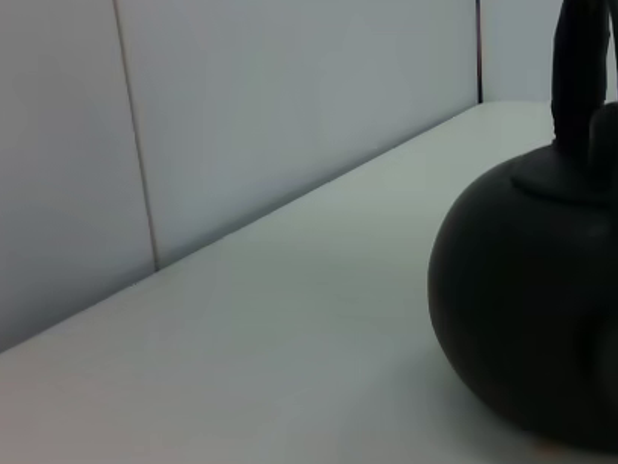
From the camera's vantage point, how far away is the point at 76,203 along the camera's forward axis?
47.1 cm

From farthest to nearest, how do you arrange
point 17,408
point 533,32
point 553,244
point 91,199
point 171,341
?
1. point 533,32
2. point 91,199
3. point 171,341
4. point 17,408
5. point 553,244

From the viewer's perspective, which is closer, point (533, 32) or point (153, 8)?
point (153, 8)

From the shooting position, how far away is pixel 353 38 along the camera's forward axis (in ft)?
2.135

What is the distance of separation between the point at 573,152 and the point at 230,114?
0.270m

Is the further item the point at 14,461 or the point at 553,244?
the point at 14,461

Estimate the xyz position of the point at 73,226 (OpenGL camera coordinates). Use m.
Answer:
(-0.120, 0.003, -0.473)

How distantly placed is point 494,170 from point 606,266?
0.080 m

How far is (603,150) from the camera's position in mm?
299

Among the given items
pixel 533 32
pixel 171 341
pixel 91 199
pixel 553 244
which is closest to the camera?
pixel 553 244

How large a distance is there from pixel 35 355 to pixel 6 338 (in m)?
0.028

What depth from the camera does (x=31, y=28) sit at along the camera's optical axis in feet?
1.417

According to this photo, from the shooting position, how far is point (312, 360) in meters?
0.398

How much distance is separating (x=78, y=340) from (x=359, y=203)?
0.219 metres

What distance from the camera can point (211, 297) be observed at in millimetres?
472

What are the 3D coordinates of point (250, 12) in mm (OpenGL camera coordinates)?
(-35, 132, -556)

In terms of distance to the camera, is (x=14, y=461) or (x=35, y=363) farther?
(x=35, y=363)

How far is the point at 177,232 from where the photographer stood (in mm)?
536

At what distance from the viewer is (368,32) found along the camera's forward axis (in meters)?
0.664

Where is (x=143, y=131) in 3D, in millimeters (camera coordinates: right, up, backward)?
(-90, 55, -501)

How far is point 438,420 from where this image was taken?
1.122 feet

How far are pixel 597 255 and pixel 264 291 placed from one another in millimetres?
226

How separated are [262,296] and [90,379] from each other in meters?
0.101
